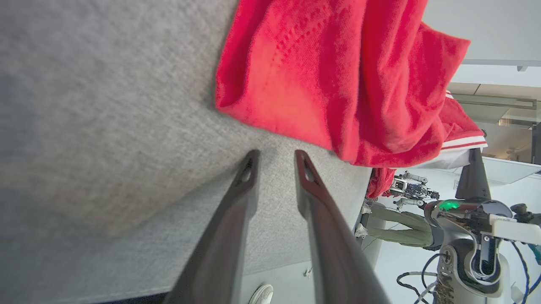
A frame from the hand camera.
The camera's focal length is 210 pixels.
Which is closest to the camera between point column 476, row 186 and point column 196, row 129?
point column 196, row 129
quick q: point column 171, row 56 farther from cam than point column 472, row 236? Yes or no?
No.
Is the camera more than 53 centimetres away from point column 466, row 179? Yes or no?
No.
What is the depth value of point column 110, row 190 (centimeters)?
5.7
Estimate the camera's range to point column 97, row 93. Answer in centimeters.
4.6
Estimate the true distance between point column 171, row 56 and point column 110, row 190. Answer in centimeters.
4.2
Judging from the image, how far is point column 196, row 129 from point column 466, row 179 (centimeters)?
32.8
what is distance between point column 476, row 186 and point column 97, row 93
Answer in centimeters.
33.9
